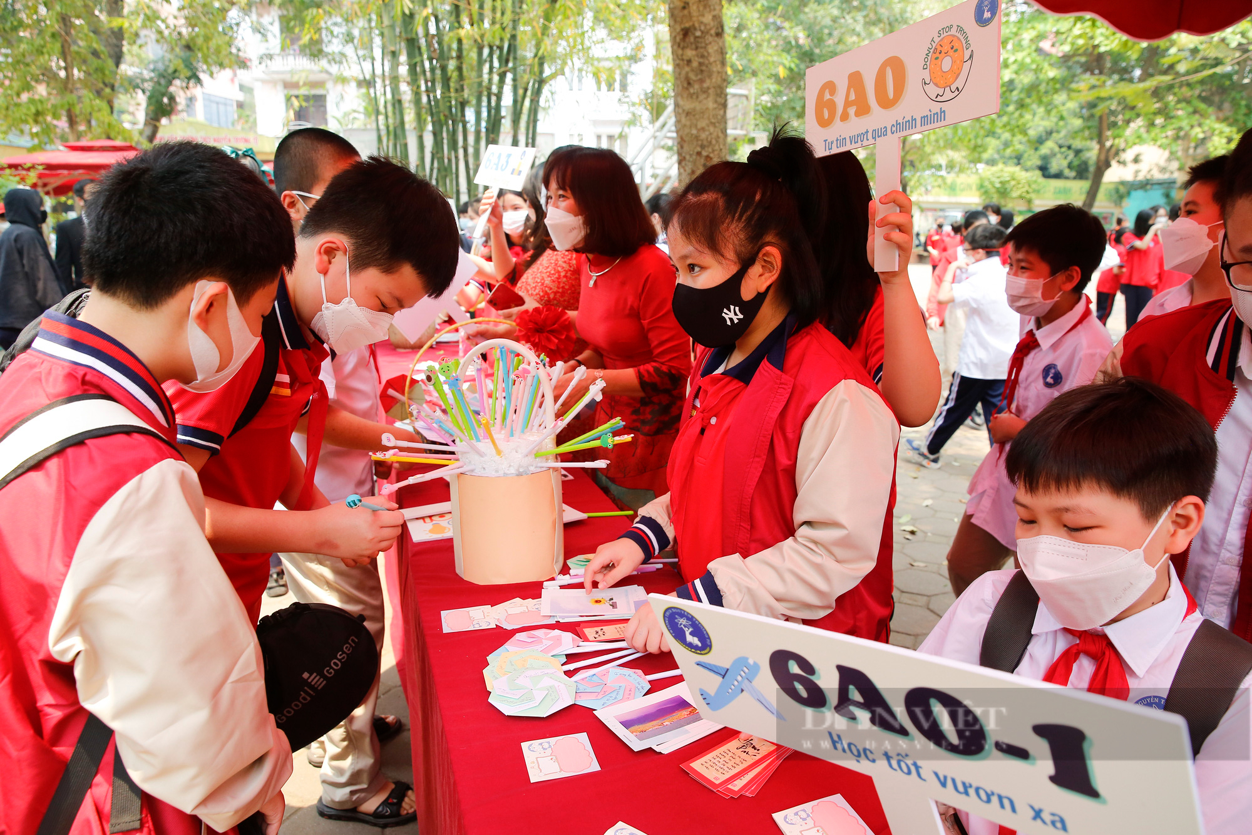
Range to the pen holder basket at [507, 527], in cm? 134.8cm
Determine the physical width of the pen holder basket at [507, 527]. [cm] 16.4cm
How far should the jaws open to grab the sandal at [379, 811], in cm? 9.4cm
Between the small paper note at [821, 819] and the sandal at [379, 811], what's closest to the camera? the small paper note
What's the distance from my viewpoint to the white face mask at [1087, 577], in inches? 36.3in
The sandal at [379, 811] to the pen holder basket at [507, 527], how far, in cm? 74.8cm
